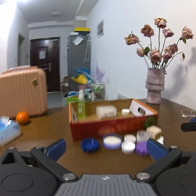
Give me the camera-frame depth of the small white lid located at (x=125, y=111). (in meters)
Approximately 0.630 meters.
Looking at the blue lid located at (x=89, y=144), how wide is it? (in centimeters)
Looks like 5.4 centimeters.
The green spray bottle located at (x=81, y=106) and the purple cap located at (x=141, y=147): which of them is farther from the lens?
The green spray bottle sits farther back.
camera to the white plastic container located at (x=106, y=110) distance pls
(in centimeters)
Approximately 57.8 centimeters.
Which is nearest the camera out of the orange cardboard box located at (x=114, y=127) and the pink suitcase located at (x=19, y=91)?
Pretty sure it's the orange cardboard box.
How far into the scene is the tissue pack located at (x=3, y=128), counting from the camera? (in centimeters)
I'd estimate 33.1 centimeters.
